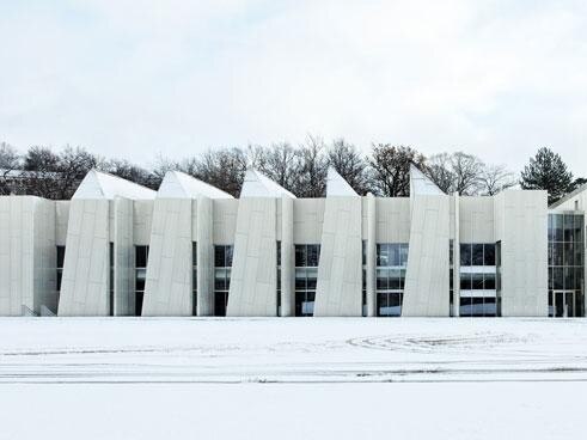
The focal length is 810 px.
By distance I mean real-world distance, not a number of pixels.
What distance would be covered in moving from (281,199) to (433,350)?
98.1 ft

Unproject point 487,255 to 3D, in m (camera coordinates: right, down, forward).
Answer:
(13.40, 2.46, 55.12)

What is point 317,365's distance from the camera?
22.8 metres

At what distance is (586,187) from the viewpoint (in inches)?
2133

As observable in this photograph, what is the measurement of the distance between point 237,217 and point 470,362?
35.5m

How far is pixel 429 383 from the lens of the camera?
1857 cm

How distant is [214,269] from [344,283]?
10.1 m

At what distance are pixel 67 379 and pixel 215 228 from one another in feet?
126

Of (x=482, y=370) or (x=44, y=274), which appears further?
(x=44, y=274)

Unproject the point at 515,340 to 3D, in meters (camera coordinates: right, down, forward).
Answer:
(8.71, 4.73, 31.05)

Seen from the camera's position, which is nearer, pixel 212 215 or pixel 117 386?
pixel 117 386

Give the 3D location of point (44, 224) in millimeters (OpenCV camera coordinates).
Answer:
(-17578, 298, 60716)

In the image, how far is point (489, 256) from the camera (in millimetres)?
55100

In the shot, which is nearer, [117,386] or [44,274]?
[117,386]

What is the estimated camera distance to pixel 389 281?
2196 inches

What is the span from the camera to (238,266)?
2200 inches

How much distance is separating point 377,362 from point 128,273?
3831 centimetres

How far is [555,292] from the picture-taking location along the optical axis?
54.2 m

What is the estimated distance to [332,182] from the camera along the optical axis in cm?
5569

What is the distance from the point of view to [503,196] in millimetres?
52745

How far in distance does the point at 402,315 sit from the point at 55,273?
25838mm
